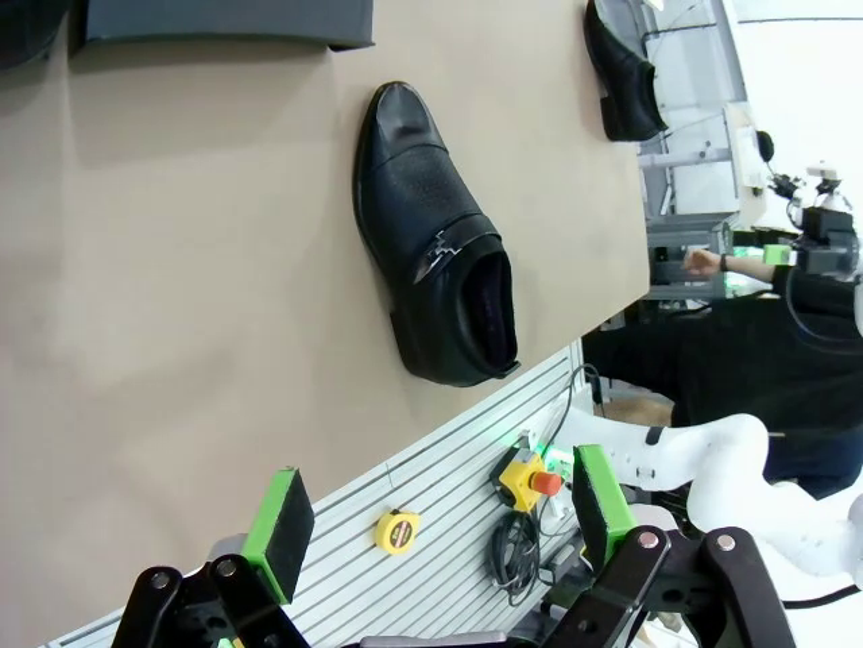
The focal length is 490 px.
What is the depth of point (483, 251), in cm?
38.0
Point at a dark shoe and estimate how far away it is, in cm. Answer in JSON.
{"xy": [441, 259], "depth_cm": 37.7}
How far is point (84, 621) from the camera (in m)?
0.243
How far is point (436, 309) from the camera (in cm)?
38.8
